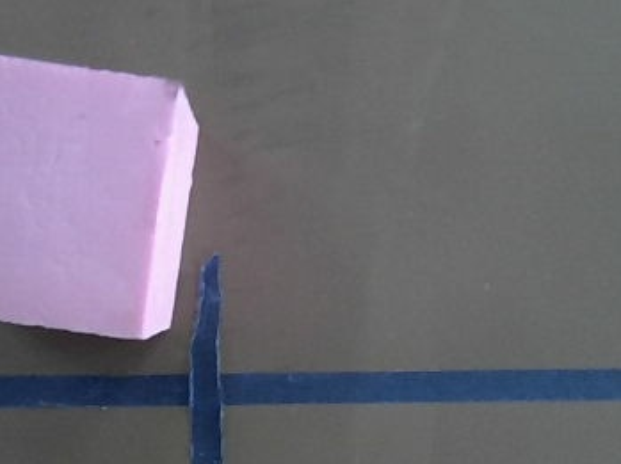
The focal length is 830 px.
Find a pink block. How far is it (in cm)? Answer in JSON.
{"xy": [50, 171], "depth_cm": 20.1}
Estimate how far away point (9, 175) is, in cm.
20.1
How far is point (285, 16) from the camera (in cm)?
26.1
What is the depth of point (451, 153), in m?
0.260
